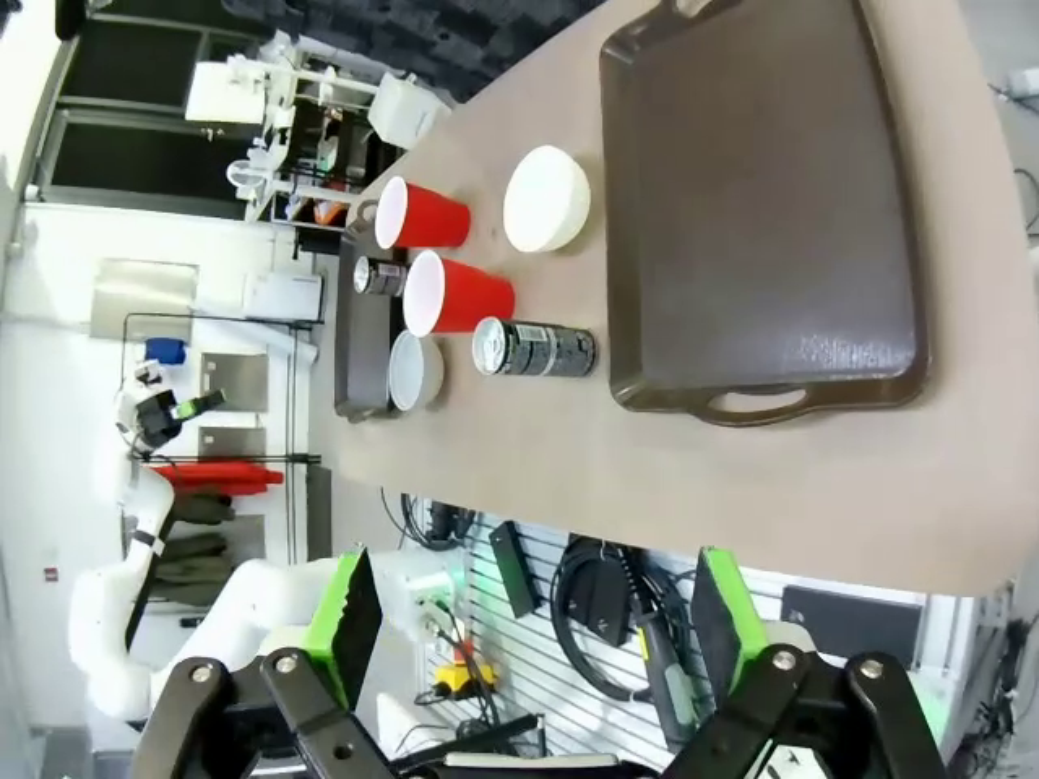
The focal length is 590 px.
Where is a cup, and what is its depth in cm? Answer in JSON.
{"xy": [448, 296], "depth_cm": 62.5}
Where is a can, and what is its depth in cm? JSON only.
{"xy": [510, 348], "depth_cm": 51.4}
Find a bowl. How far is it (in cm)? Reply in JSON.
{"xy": [546, 206], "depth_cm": 57.8}
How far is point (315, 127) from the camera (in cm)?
267.2
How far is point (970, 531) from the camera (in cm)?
29.0
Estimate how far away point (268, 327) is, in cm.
388.5
